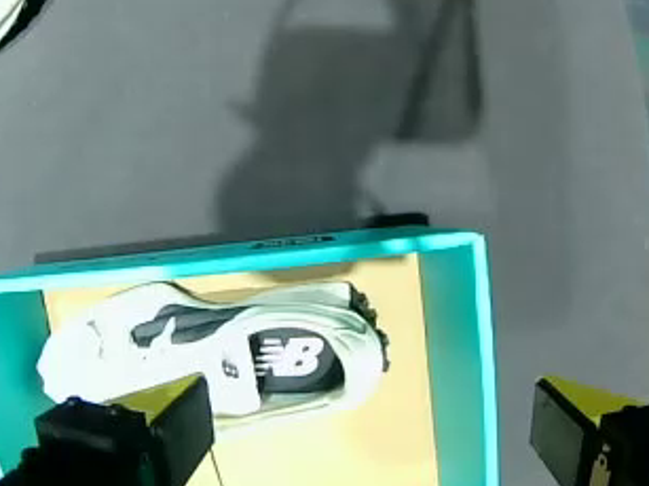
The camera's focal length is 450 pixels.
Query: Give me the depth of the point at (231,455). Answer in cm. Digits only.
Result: 38.4
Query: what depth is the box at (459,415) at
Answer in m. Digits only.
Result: 0.305
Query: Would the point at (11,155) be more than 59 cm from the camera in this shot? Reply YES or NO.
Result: NO
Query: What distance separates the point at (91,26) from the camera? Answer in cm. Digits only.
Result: 36.1
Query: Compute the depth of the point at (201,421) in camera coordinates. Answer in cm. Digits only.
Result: 10.8
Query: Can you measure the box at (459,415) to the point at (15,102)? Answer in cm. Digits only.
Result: 50.0
